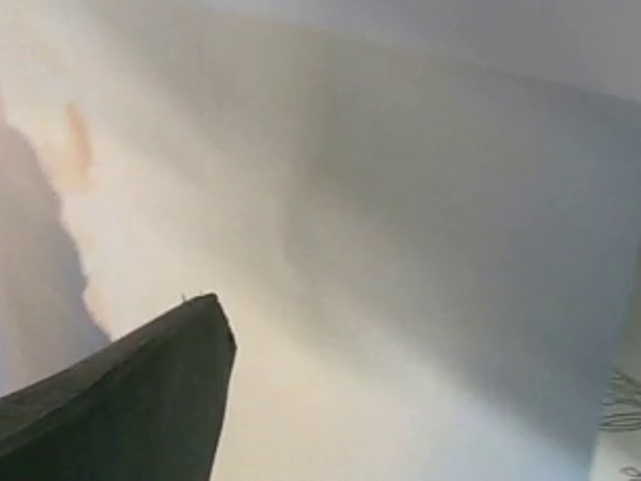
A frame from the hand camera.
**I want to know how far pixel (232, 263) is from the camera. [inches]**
7.4 in.

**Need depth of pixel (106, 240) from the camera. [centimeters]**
20.5 cm.

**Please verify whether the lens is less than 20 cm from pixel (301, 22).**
Yep.

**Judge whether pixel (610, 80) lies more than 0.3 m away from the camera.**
Nope.

